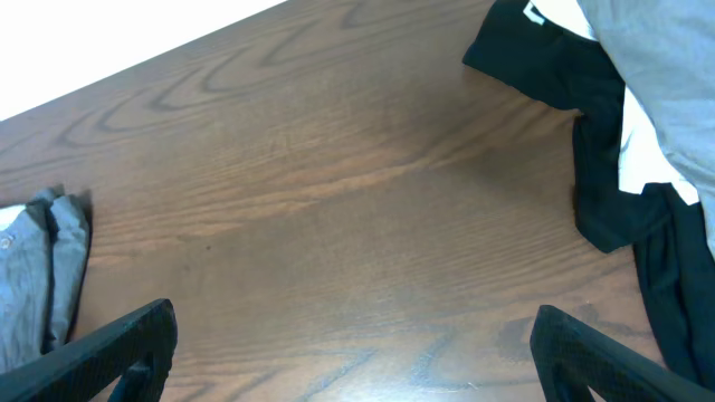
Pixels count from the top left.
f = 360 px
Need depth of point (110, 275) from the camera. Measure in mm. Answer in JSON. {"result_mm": 502}
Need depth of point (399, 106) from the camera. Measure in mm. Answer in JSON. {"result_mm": 460}
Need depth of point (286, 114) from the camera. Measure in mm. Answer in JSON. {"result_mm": 504}
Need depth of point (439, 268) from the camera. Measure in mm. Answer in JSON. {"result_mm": 389}
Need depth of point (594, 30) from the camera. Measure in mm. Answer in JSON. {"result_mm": 356}
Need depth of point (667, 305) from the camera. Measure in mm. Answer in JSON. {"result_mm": 314}
